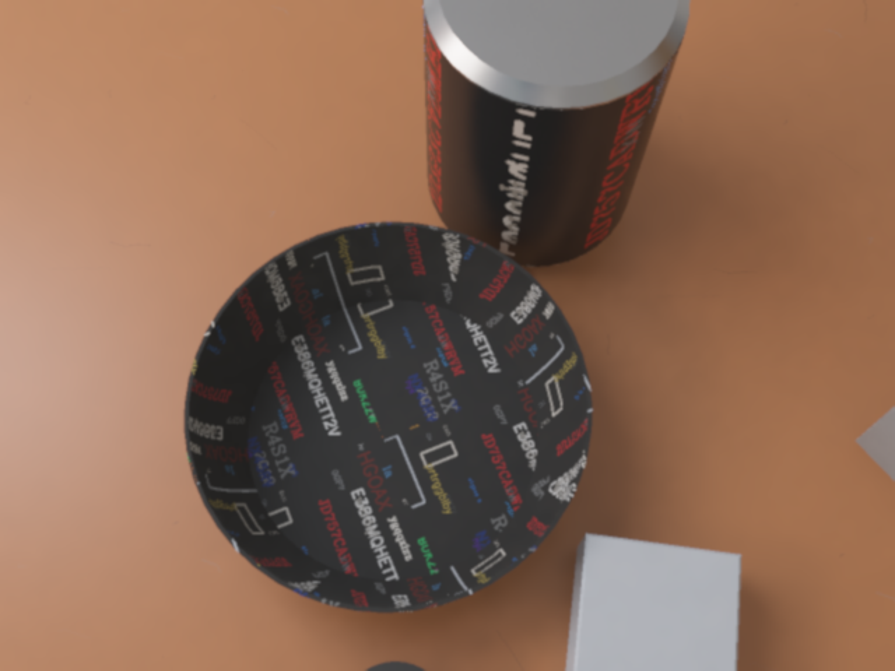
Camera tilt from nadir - 21 deg
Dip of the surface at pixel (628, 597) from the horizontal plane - 0 deg
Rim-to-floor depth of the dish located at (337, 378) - 3 cm
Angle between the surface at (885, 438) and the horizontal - 90 deg
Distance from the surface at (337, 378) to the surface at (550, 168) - 11 cm
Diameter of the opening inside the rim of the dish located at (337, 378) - 12 cm
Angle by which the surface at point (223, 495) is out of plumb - 21 deg
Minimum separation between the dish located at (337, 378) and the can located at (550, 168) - 1 cm
